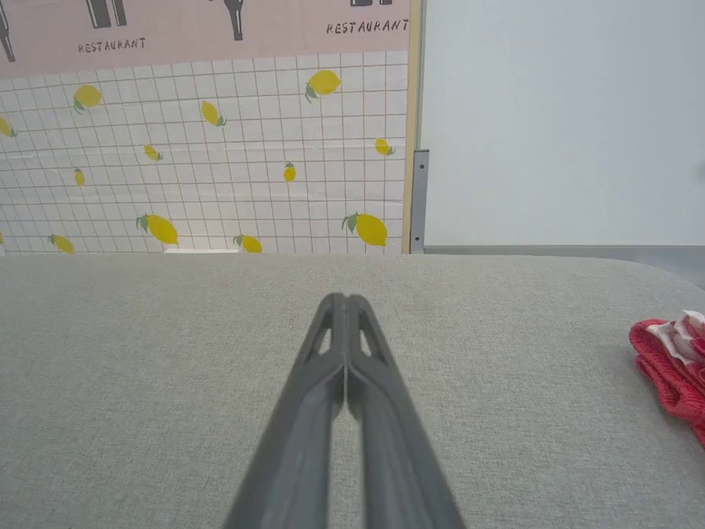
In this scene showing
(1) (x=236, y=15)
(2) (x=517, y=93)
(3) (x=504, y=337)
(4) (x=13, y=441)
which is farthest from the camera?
(2) (x=517, y=93)

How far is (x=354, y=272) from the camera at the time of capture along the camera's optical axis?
1.502ft

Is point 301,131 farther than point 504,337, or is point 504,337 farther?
point 301,131

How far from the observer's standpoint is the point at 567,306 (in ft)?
1.263

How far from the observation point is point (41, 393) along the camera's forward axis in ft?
0.939

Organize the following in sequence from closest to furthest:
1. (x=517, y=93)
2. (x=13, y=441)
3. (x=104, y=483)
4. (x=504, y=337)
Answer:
1. (x=104, y=483)
2. (x=13, y=441)
3. (x=504, y=337)
4. (x=517, y=93)

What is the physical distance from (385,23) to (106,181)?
2.668ft

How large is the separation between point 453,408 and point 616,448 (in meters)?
0.099

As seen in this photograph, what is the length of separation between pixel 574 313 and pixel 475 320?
0.321 ft

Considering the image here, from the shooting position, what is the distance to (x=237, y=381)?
0.295m

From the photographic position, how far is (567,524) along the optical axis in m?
0.204

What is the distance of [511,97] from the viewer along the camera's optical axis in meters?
0.975

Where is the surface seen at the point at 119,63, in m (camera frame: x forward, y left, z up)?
(0.875, 0.550, 0.475)

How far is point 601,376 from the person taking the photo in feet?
0.971

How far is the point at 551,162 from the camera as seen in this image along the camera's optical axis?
1039 millimetres

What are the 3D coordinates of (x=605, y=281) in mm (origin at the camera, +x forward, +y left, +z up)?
(436, -278, -19)

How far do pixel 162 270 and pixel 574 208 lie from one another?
3.479 feet

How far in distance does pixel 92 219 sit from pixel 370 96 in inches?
33.47

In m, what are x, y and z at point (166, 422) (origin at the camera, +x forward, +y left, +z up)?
(0.262, 0.130, -0.111)

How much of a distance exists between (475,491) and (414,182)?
0.848 meters

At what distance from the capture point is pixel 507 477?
0.743 ft

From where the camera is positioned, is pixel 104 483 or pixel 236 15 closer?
pixel 104 483

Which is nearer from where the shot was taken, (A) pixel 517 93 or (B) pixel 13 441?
(B) pixel 13 441
